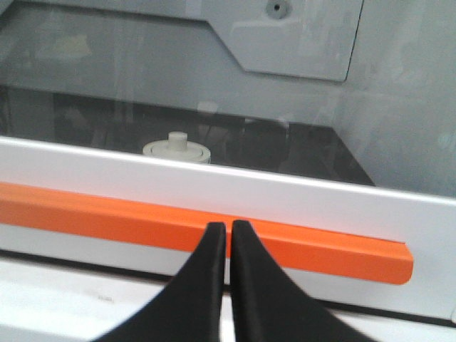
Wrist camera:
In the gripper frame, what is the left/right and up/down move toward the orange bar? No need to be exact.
Right by 6 cm, down by 8 cm
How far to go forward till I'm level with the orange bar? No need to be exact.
11 cm
